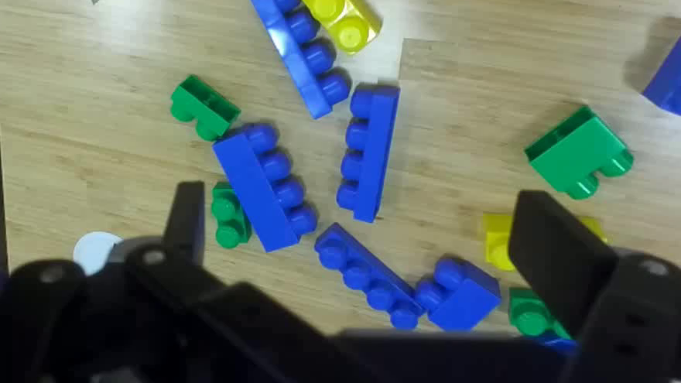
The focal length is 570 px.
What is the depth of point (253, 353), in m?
0.082
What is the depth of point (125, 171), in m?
0.646
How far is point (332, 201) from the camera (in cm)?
59.2
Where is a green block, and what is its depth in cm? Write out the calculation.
Position in the image: (581, 149)
Opposite edges: (557, 126), (598, 182)
Apparent size = √((598 - 557)² + (182 - 126)²) = 69 px
True size ≈ 6.1 cm
Depth = focal length × true size / apparent size = 570 × 6.1 / 69 = 50.4 cm
